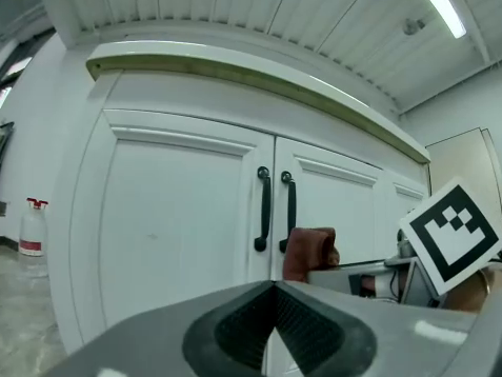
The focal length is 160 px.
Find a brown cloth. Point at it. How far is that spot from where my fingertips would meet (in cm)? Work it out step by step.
Where the fingertips would meet: at (280, 275), depth: about 11.0 cm
Brown cloth: at (309, 251), depth: about 17.5 cm
Forward = object depth - fingertip depth = 17.5 - 11.0 = 6.5 cm
Right of the fingertips: about 3.8 cm
Down from the fingertips: about 0.3 cm
Distance = sqrt(forward^2 + right^2 + down^2) = sqrt(6.5^2 + 3.8^2 + 0.3^2) = 7.5 cm
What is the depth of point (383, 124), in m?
0.337
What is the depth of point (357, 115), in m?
0.309
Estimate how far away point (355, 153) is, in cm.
32.1
